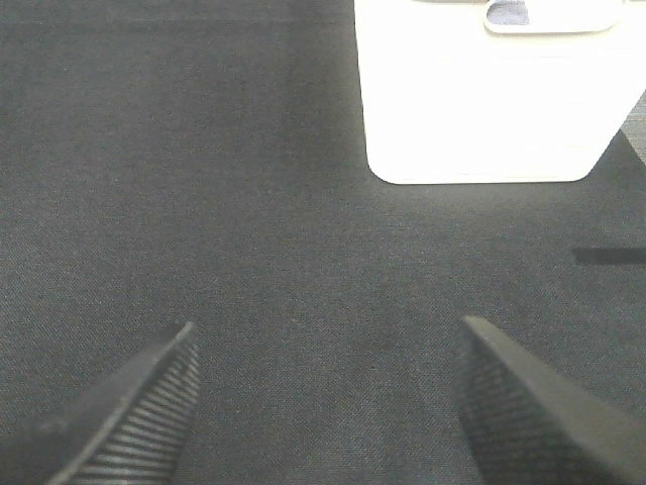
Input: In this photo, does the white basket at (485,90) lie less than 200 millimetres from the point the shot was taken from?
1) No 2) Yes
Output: 1) No
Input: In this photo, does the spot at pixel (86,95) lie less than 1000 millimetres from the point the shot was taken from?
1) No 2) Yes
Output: 2) Yes
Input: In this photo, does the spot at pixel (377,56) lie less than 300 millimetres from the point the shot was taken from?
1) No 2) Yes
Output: 1) No
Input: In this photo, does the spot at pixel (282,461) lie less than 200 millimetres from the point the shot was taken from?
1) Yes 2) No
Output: 2) No
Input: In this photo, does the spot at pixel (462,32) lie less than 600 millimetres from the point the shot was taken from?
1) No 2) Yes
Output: 2) Yes
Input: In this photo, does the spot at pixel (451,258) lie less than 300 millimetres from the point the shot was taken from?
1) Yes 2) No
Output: 2) No
